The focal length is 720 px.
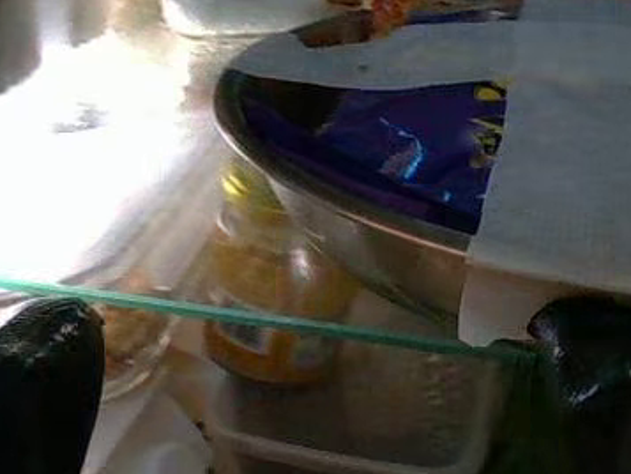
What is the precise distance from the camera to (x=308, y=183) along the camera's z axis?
0.414 ft

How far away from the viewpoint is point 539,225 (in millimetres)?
103

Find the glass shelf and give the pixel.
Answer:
(154, 306)

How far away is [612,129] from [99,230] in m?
0.173

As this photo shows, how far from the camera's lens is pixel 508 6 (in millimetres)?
188

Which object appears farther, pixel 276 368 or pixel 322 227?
pixel 276 368

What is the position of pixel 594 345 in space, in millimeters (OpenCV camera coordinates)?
(34, 13, 88)

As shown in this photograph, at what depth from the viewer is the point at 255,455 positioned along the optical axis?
27.6 cm

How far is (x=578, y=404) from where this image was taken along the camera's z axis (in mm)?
87

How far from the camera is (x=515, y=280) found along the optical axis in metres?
0.101

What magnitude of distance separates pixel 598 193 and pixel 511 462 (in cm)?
18.6

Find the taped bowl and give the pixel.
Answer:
(541, 158)

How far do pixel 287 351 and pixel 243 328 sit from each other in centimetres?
2.1

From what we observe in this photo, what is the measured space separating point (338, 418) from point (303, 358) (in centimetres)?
2.9

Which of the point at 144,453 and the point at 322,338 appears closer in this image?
the point at 144,453

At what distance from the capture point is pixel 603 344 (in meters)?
0.086

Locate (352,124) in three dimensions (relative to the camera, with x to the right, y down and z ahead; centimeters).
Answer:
(0.7, -2.2, 14.4)

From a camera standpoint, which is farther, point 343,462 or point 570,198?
point 343,462

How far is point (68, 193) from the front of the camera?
0.829ft
